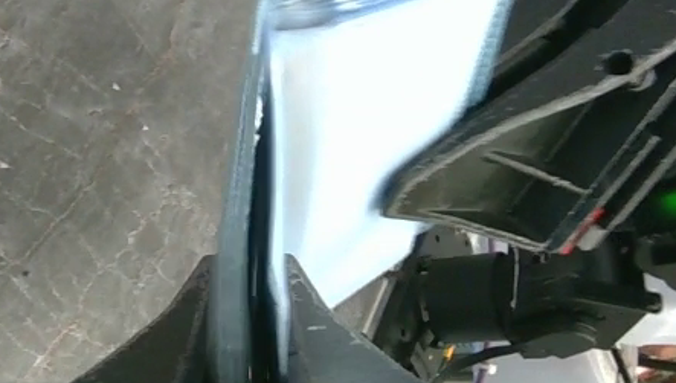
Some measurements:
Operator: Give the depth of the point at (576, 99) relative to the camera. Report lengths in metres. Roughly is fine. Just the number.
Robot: 0.19
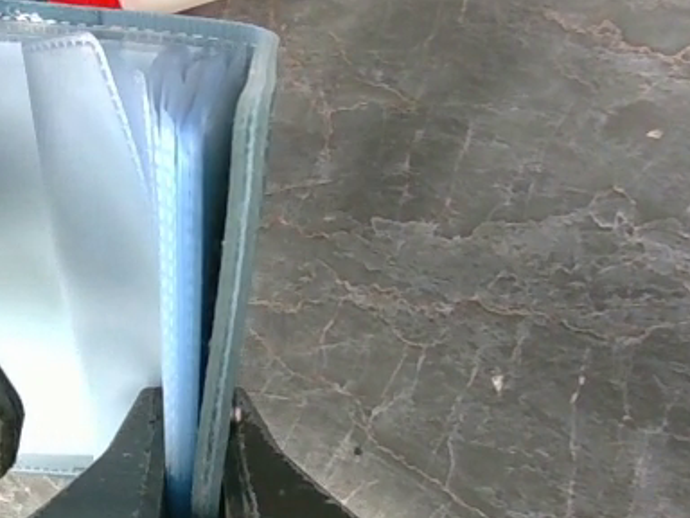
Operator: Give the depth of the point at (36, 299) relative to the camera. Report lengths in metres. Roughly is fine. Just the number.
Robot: 0.14
